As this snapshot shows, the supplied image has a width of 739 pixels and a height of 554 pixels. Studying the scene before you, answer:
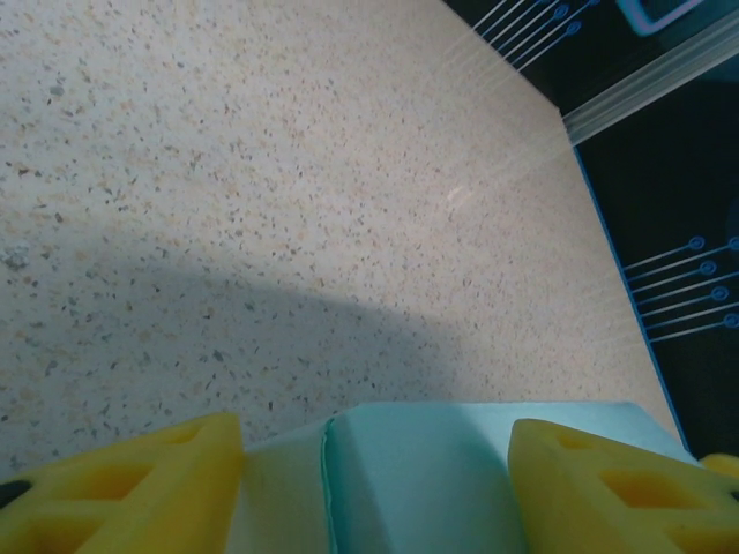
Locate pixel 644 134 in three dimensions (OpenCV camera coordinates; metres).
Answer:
(0.418, -0.215, 0.675)

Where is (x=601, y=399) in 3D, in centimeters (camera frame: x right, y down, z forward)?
(21.3, 11.4, 41.1)

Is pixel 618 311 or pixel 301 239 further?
pixel 618 311

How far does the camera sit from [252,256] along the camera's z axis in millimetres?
203

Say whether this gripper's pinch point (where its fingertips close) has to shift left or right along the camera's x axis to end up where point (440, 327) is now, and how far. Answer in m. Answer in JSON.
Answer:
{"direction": "right", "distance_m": 0.043}

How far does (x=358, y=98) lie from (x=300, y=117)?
0.069m

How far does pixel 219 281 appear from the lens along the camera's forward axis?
0.614 feet

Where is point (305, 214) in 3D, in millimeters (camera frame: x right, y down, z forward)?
(-34, -33, 237)

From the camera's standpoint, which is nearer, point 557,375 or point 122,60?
point 122,60

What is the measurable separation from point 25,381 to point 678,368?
2.258ft

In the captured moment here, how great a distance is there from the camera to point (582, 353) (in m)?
0.420

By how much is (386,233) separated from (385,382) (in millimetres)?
94

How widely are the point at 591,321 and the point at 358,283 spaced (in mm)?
331

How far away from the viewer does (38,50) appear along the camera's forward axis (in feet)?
0.560

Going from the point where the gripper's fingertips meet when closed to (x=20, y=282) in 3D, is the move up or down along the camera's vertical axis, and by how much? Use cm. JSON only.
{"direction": "up", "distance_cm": 3.2}

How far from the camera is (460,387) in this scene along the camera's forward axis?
0.895 ft

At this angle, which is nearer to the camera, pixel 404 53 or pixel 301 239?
pixel 301 239

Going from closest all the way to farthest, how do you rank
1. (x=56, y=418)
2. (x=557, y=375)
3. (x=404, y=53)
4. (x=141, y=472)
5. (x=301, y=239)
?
(x=141, y=472), (x=56, y=418), (x=301, y=239), (x=557, y=375), (x=404, y=53)

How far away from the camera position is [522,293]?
1.243 ft

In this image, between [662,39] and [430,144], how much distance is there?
0.492 metres

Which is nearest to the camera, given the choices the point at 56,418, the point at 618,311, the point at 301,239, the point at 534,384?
the point at 56,418

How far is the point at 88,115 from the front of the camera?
6.85 inches

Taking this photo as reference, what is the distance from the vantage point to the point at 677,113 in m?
0.647

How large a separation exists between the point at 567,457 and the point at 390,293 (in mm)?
192

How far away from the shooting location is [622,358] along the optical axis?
49.2 centimetres

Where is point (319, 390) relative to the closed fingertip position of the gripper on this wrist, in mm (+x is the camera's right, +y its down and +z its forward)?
(-24, 17, 108)

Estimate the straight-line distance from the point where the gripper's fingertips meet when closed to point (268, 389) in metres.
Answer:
0.101
